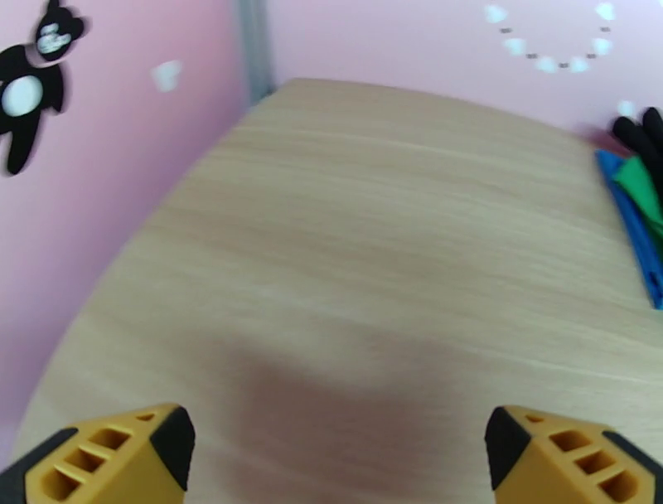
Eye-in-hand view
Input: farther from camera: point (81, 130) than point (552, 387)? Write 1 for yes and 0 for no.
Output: 1
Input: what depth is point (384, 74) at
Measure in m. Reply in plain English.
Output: From the viewpoint of this photo, point (384, 74) is 0.397 m away.
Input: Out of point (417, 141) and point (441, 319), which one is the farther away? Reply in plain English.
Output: Of point (417, 141) and point (441, 319), the one with the larger depth is point (417, 141).
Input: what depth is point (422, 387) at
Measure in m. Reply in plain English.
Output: Point (422, 387) is at a depth of 0.166 m.
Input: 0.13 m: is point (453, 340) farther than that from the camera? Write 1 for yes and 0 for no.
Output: 1
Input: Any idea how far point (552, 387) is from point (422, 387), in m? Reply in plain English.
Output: The real-world distance between point (552, 387) and point (422, 387) is approximately 0.079 m.
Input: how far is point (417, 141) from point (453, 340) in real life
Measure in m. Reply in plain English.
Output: The distance separating point (453, 340) and point (417, 141) is roughly 0.205 m.
